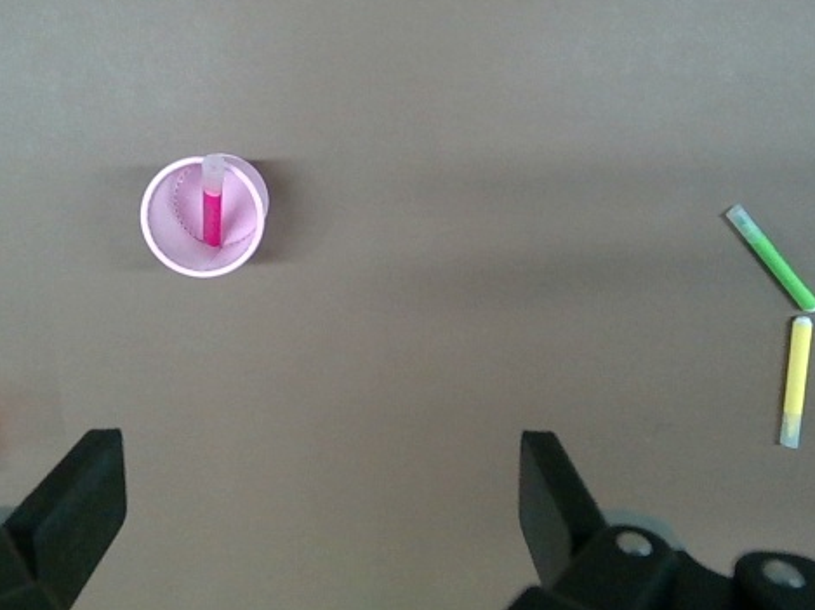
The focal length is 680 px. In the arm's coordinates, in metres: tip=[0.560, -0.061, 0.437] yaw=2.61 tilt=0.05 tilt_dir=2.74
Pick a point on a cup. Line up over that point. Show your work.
Cup: at (172, 232)
Spot straight below the gripper: (327, 248)
Offset right in the image: about -0.125 m
Offset up in the image: about 0.023 m
Image right, in the arm's axes = (cos(yaw), sin(yaw)) = (cos(2.61), sin(2.61)) = (-0.862, 0.507)
Image up, in the arm's axes = (-sin(yaw), cos(yaw)) = (-0.507, -0.862)
Move = offset right * image right + offset up * image up = -0.125 * (-0.862, 0.507) + 0.023 * (-0.507, -0.862) = (0.096, -0.083) m
New position = tip + move = (0.560, -0.061) + (0.096, -0.083) = (0.656, -0.144) m
Distance to move = sqrt(0.096^2 + (-0.083)^2) = 0.127 m
Lined up before moving (within 0.02 m)? 0.127 >= 0.02, so no
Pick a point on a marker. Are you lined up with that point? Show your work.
Marker: at (214, 216)
Spot straight below the gripper: (327, 248)
Offset right in the image: about -0.089 m
Offset up in the image: about 0.036 m
Image right, in the arm's axes = (cos(yaw), sin(yaw)) = (cos(2.61), sin(2.61)) = (-0.862, 0.507)
Image up, in the arm's axes = (-sin(yaw), cos(yaw)) = (-0.507, -0.862)
Move = offset right * image right + offset up * image up = -0.089 * (-0.862, 0.507) + 0.036 * (-0.507, -0.862) = (0.058, -0.076) m
New position = tip + move = (0.560, -0.061) + (0.058, -0.076) = (0.618, -0.137) m
Distance to move = sqrt(0.058^2 + (-0.076)^2) = 0.096 m
Lined up (within 0.02 m)? 0.096 >= 0.02, so no
